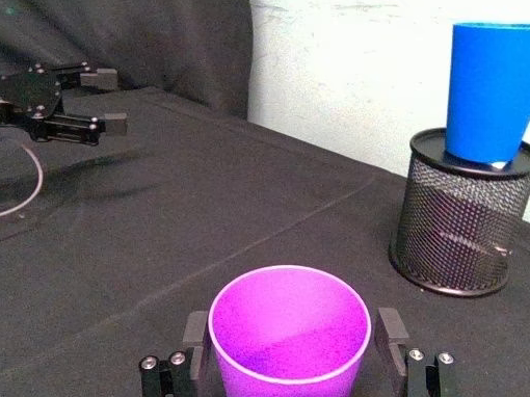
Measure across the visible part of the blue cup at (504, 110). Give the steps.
Actual size ≈ 8.4 cm
Endpoints: (501, 162), (511, 24)
Size in pixels = √((511 − 501)² + (162 − 24)²) = 138 px
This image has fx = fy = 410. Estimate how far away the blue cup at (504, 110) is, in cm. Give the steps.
Depth = focal length × actual size / size in pixels = 410 × 8.4 / 138 = 25.0 cm
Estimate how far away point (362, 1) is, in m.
0.752
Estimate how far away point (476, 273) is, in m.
0.282
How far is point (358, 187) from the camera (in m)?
0.445
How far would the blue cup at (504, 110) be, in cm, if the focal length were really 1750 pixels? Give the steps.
Depth = focal length × actual size / size in pixels = 1750 × 8.4 / 138 = 106.5 cm
